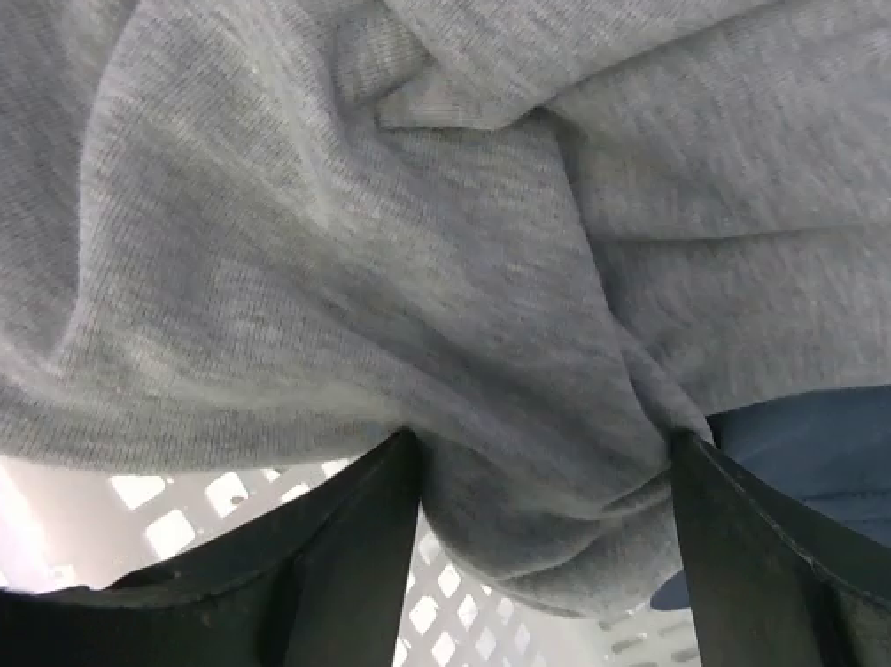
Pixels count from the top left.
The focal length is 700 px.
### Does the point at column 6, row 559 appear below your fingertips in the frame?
Yes.

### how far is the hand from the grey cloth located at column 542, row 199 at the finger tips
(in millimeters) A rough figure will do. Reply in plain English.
The grey cloth located at column 542, row 199 is located 57 millimetres from the end effector's fingertips.

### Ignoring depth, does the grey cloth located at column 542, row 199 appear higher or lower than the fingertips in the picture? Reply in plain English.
The grey cloth located at column 542, row 199 is higher in the picture.

